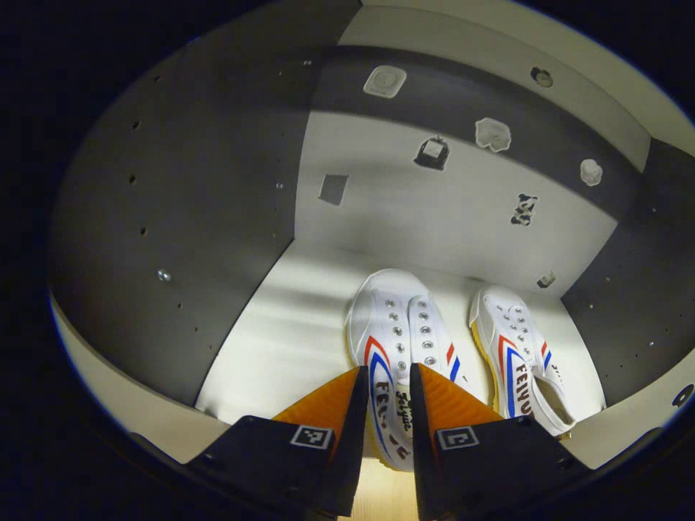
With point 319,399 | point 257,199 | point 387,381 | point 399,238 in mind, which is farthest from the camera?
point 399,238

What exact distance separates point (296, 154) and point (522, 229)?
32.0 cm

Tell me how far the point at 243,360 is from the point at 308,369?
6.4cm

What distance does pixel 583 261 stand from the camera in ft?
0.799

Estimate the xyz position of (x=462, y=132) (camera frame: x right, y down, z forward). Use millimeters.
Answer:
(121, -166, 199)

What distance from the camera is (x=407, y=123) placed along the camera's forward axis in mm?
209

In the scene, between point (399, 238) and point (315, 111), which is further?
point (399, 238)

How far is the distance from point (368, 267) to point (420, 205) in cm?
11.7

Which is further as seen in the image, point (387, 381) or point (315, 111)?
point (315, 111)

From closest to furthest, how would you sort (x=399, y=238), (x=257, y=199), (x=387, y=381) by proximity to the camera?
(x=387, y=381)
(x=257, y=199)
(x=399, y=238)

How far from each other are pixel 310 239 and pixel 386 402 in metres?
0.269

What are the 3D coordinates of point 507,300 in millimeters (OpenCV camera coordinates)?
(196, 58, 234)

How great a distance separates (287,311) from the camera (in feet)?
0.795

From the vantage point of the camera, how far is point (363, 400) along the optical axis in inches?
3.77

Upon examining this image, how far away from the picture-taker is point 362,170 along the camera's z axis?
0.846 feet

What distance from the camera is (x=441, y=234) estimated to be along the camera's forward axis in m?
0.288

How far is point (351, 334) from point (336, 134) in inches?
9.63

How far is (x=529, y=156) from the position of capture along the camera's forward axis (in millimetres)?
188

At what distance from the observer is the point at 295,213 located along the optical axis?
319mm

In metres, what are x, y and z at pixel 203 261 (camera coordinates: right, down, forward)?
(-0.110, 0.000, 0.150)

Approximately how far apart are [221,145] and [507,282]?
1.378 ft

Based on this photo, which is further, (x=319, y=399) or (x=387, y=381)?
(x=387, y=381)

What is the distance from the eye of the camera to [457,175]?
0.234 metres
